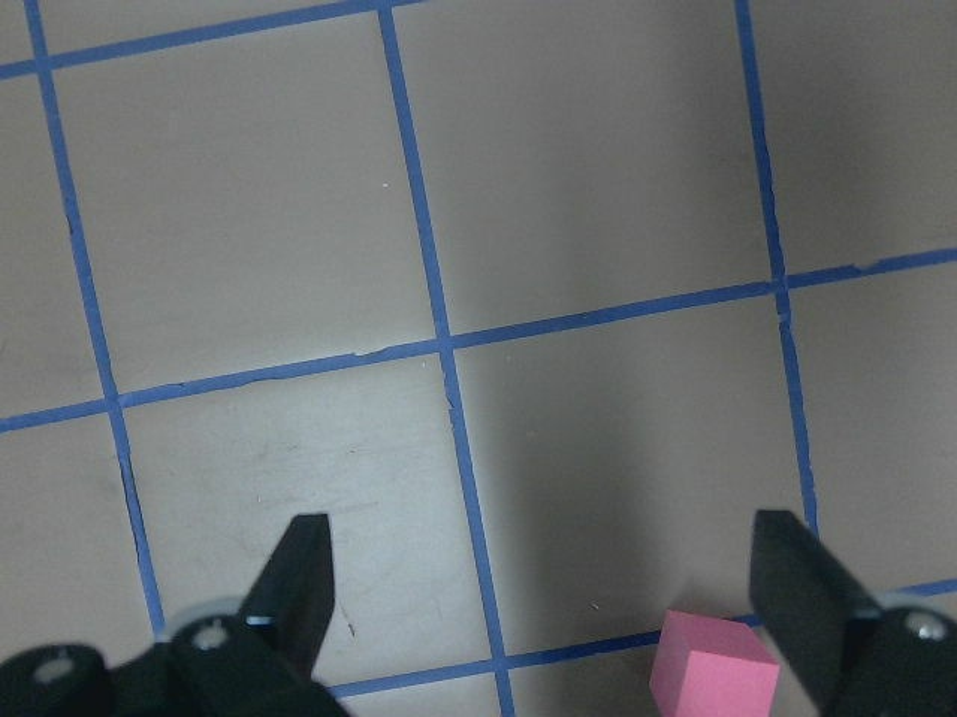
tool tip to the pink cube, in tool frame
Report lengths in mm. Roughly is fine. 125 millimetres right, 219 millimetres down and 252 millimetres forward
